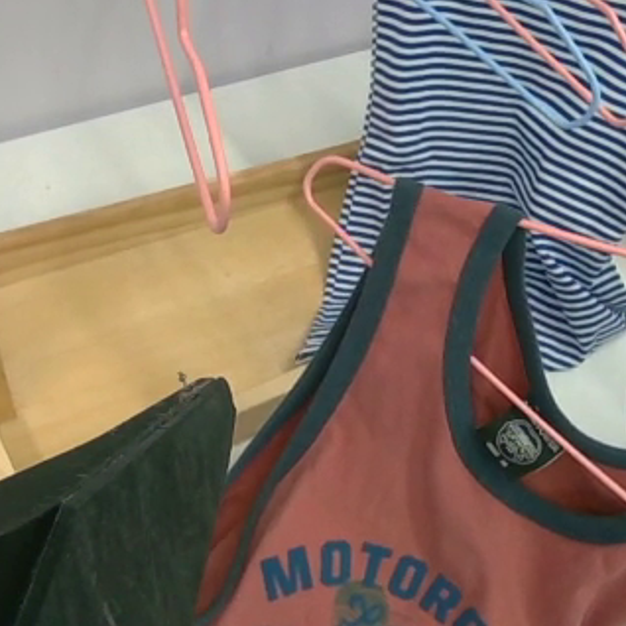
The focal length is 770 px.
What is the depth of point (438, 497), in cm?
44.5
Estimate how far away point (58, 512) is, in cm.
8.3
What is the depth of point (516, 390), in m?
0.44
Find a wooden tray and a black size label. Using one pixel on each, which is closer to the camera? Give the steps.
Wooden tray: at (119, 300), depth ≈ 66.5 cm
Black size label: at (520, 447), depth ≈ 43.4 cm
Comparison: 43.4 < 66.5
Closer to the camera: black size label
